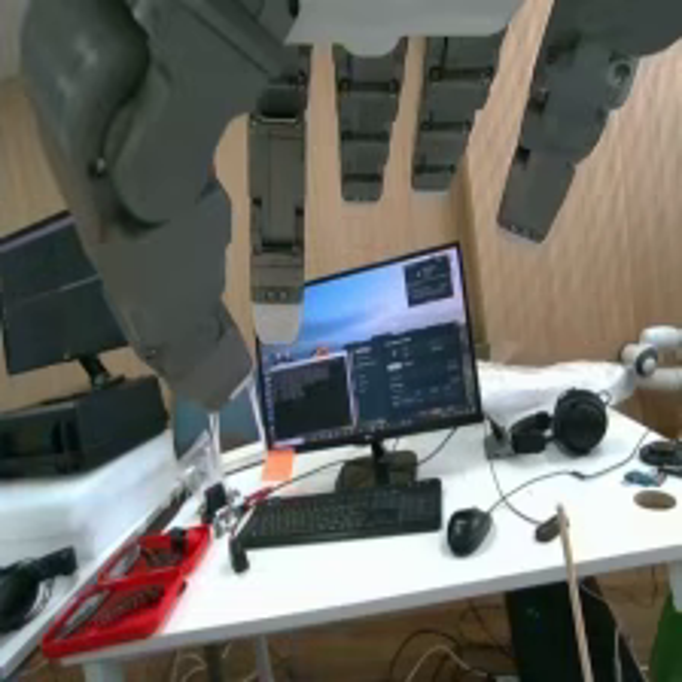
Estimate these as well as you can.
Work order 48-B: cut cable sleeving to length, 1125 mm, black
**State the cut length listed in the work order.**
1125 mm

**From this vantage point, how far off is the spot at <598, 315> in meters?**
2.41 m

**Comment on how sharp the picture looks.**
Somewhat soft and low in detail.

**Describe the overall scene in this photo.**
A workspace is seen from beneath a grey robotic hand whose fingers hang down from the top of the view. A white desk holds a lit monitor, a keyboard, a mouse, headphones and an open red case, with cables running across it. Wood-toned panels form the background, and another dark screen stands at the left.

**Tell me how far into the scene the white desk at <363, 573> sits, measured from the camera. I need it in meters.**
0.72 m

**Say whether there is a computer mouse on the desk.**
Yes, a black computer mouse is on the desk.

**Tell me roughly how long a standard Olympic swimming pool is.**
An Olympic swimming pool is 50 metres long.

